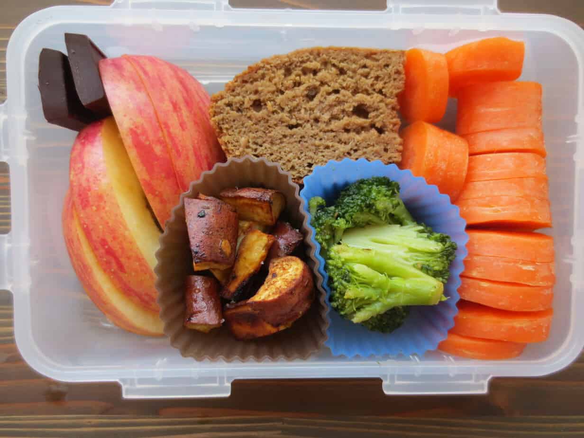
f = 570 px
**Question:** How much is the width of the red apple slice near (115, 212)? I need it in centimeters.
**Answer:** 2.5

**Question:** Estimate depth: the blue silicone cupcake liner near (423, 211). I need it in centimeters.
**Answer:** 23.3

**Question:** Tell me the actual length of the plastic latch near (177, 387). I need it in centimeters.
**Answer:** 4.3

**Question:** how long the slice of banana bread near (314, 108) is? I need it in centimeters.
**Answer:** 7.6

